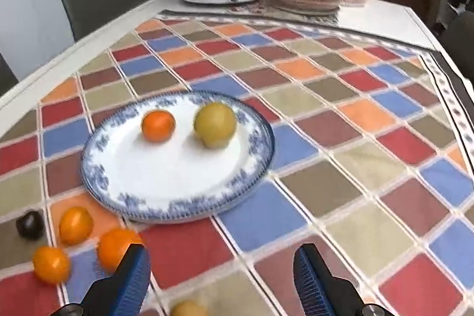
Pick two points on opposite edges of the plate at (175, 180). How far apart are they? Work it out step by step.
Actual size ≈ 21.1 cm
Opposite edges: (80, 171), (274, 143)
Size in pixels = √((274 - 80)² + (171 - 143)²) = 196 px
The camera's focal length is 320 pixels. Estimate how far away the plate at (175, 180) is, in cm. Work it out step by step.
Depth = focal length × actual size / size in pixels = 320 × 21.1 / 196 = 34.4 cm
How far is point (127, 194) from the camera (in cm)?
30.0
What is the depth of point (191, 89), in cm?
45.8
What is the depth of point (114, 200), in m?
0.29
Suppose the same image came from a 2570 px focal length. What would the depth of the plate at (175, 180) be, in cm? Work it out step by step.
Depth = focal length × actual size / size in pixels = 2570 × 21.1 / 196 = 276.7 cm
